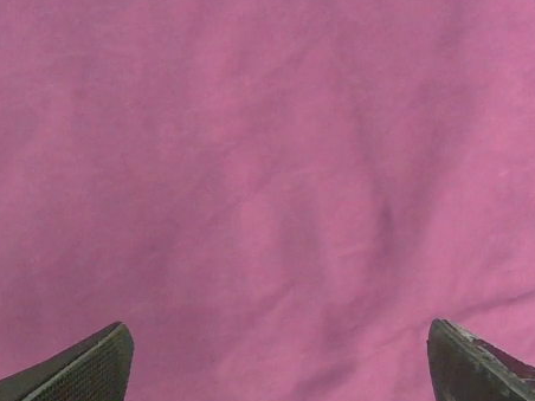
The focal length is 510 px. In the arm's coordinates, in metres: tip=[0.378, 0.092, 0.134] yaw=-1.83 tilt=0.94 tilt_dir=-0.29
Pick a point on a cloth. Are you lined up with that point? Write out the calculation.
Cloth: pixel (272, 169)
Where the gripper would land, going straight down: (268, 319)
Offset right in the image ~ 0.001 m
Offset up in the image ~ 0.077 m
Image right, in the arm's axes = (cos(yaw), sin(yaw)) = (cos(-1.83), sin(-1.83)) = (-0.256, -0.967)
Image up, in the arm's axes = (-sin(yaw), cos(yaw)) = (0.967, -0.256)
Move = offset right * image right + offset up * image up = 0.001 * (-0.256, -0.967) + 0.077 * (0.967, -0.256) = (0.074, -0.021) m
Target = tip + move = (0.378, 0.092) + (0.074, -0.021) = (0.452, 0.071) m
Distance to move = sqrt(0.074**2 + (-0.021)**2) = 0.077 m
Lined up (within 0.02 m)? 0.077 >= 0.02, so no
